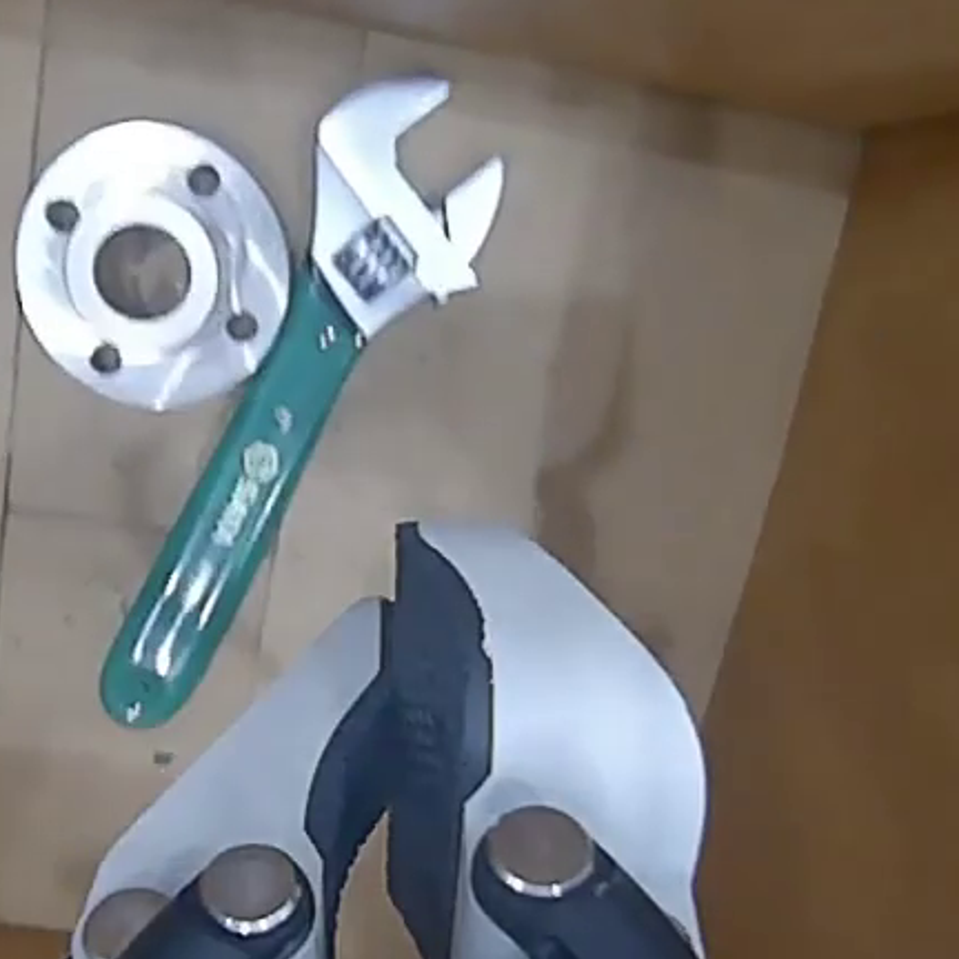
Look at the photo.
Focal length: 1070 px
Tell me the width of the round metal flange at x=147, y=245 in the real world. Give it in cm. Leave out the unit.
5.5
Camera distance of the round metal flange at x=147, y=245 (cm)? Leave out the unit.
22.0
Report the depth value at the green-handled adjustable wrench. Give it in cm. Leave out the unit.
21.4
